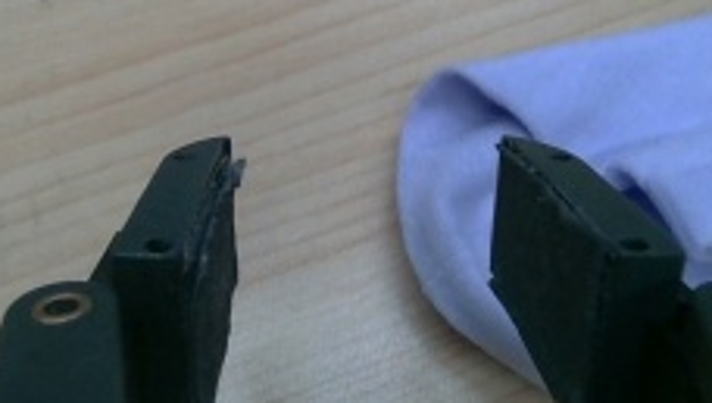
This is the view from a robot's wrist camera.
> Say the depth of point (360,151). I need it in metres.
0.173m
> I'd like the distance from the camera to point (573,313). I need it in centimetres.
8.2cm
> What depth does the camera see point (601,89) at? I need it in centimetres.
17.0cm
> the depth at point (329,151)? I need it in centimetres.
17.2cm
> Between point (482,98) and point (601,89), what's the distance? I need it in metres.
0.031m
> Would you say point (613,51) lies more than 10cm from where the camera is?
Yes
